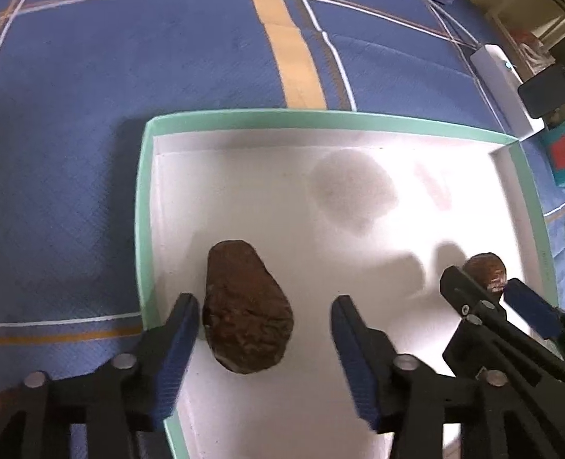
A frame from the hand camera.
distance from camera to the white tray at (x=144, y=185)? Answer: 11.9 centimeters
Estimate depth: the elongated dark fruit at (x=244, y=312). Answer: 11.5 centimeters
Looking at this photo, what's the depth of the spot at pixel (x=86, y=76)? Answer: 14.4 centimeters
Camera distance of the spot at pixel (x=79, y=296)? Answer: 12.3 centimeters
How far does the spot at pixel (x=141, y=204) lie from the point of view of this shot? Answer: 11.5 centimeters
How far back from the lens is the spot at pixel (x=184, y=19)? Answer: 17.3 centimeters
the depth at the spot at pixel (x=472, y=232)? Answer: 20.7 centimeters
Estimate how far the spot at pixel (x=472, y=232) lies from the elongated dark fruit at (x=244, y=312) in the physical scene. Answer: 18.4 centimeters
